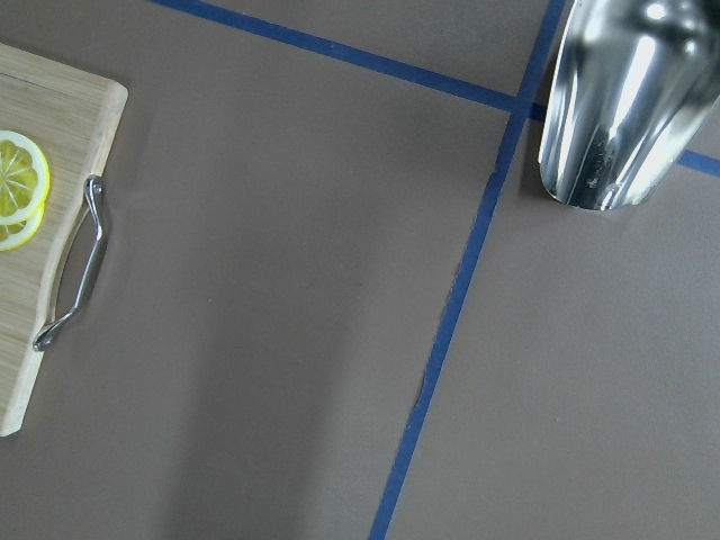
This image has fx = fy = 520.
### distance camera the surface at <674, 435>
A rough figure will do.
~33 cm

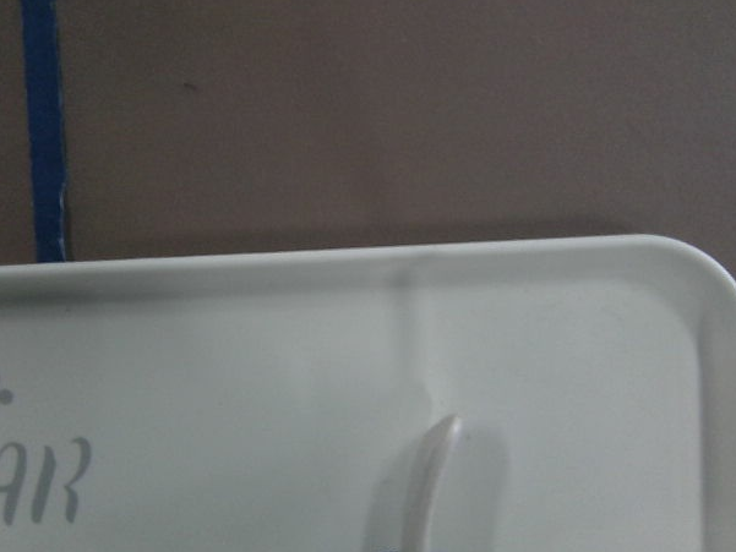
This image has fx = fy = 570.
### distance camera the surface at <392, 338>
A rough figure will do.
~16 cm

